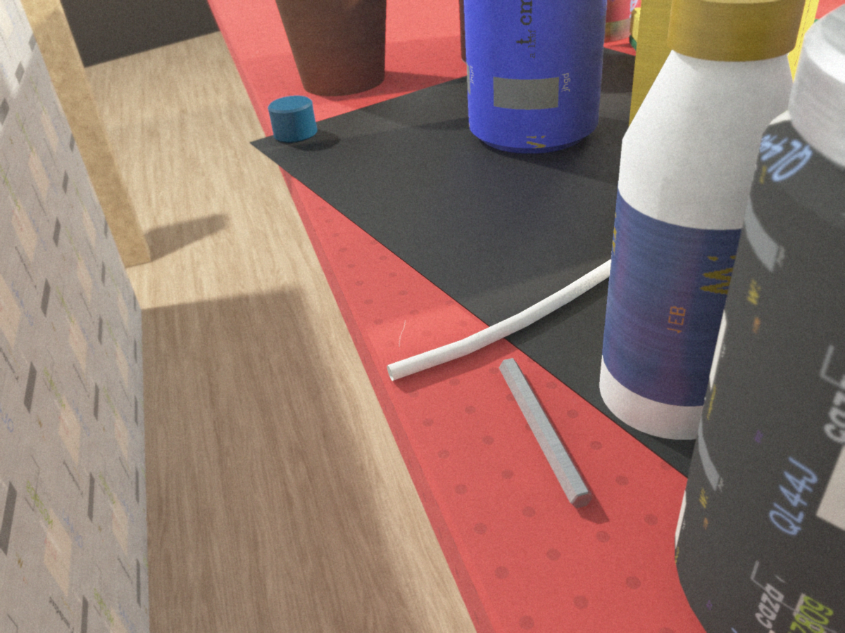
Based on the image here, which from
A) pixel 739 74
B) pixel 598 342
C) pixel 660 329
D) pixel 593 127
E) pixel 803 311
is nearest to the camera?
pixel 803 311

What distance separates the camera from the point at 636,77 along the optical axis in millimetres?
331

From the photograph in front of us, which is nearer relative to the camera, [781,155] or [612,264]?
[781,155]

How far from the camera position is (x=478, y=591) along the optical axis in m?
0.20

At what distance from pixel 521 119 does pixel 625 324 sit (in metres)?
0.21

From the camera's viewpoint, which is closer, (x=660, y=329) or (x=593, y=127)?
(x=660, y=329)

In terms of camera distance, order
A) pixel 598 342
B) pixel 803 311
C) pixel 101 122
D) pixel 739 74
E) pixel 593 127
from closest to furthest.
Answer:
1. pixel 803 311
2. pixel 739 74
3. pixel 598 342
4. pixel 593 127
5. pixel 101 122

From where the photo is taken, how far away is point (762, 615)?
15.1 cm

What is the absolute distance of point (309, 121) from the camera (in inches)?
17.74

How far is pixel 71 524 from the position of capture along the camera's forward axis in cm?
80.3

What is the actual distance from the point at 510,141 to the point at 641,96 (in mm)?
89

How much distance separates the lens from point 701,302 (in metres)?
0.20

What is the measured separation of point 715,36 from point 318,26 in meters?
0.37

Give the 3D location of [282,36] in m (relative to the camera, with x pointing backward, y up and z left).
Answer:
(-0.663, 0.261, 0.131)

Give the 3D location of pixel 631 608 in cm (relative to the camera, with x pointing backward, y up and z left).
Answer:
(-18.6, -7.7, -5.5)

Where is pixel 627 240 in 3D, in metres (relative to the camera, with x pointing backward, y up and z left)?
(-0.203, 0.022, -0.059)

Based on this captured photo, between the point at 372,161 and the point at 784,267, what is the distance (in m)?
0.33

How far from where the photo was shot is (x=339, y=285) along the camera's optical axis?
1.068ft

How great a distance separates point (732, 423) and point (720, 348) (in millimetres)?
16

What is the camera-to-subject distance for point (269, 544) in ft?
3.63

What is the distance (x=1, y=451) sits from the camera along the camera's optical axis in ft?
2.19

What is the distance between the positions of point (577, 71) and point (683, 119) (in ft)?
0.73
